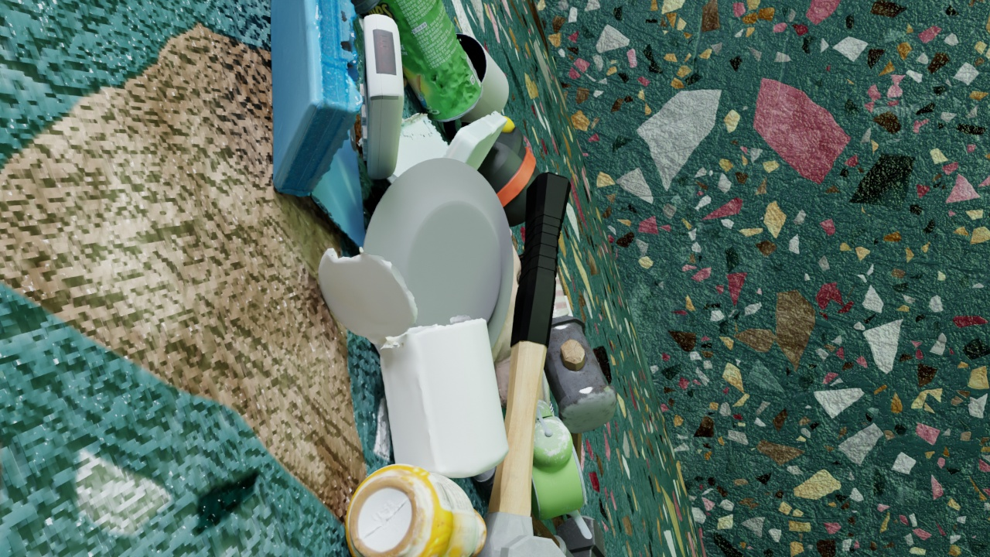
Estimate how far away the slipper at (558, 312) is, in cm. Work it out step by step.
Edges: (559, 267), (539, 406)
True span across the view ≈ 16.6 cm
Span in pixels = √((559 - 539)² + (406 - 267)²) = 140 px
Focal length ≈ 710 px
Depth = focal length · true span / span in pixels = 710 · 16.6 / 140 = 84.2 cm
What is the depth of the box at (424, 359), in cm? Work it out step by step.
Edges: (374, 255), (471, 476)
True span across the view ≈ 15.7 cm
Span in pixels = √((471 - 374)² + (476 - 255)²) = 241 px
Depth = focal length · true span / span in pixels = 710 · 15.7 / 241 = 46.3 cm
